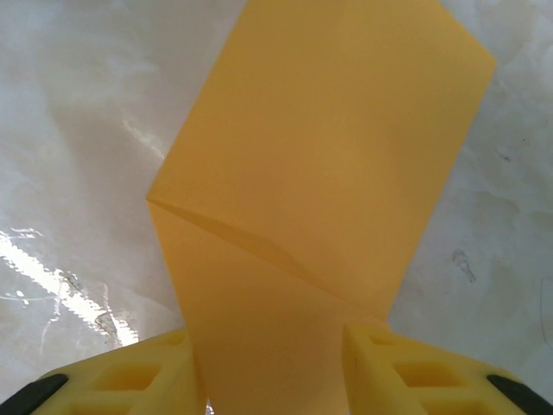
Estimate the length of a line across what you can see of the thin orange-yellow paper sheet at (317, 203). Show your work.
True span ≈ 8.9 cm
Edges: (175, 142), (415, 246)
Span in the image = √((415 − 175)² + (246 − 142)²) = 262 px
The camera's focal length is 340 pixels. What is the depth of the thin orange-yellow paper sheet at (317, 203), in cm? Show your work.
Depth = focal length × true span ÷ span in the image = 340 × 8.9 ÷ 262 = 11.5 cm
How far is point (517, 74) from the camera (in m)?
0.126
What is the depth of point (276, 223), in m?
0.111
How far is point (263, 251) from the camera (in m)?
0.109
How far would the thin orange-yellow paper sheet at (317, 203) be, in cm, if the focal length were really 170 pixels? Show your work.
Depth = focal length × true span ÷ span in the image = 170 × 8.9 ÷ 262 = 5.8 cm
